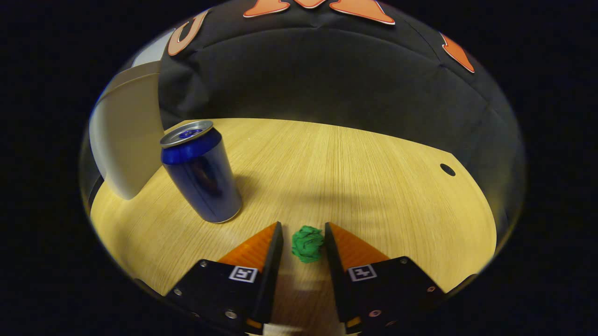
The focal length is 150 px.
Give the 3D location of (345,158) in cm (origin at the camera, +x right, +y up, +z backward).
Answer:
(10.2, 3.4, -32.1)

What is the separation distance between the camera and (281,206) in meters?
0.214

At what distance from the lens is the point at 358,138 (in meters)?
0.414

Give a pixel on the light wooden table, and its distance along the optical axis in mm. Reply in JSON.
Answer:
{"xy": [355, 177], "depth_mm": 270}

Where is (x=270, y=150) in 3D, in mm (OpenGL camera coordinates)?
(-68, 59, -343)

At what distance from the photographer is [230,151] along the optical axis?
342mm

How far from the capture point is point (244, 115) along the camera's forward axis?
53.8 cm

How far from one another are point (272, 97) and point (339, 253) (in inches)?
21.16

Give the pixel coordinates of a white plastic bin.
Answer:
(124, 140)

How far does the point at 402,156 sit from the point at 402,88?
265 mm

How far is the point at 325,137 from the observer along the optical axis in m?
0.407

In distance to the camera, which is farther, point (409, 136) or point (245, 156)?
point (409, 136)

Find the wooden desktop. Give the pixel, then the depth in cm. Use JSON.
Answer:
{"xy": [373, 186], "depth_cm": 25.0}

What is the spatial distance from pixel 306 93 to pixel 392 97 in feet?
0.963

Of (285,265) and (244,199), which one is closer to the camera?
(285,265)

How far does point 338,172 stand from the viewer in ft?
0.922

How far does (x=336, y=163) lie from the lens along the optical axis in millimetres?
306

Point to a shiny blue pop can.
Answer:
[202, 178]

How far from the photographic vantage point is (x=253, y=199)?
0.733 feet

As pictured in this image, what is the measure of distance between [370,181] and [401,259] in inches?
8.35

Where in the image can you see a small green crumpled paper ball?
(307, 243)

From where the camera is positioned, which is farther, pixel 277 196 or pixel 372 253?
pixel 277 196
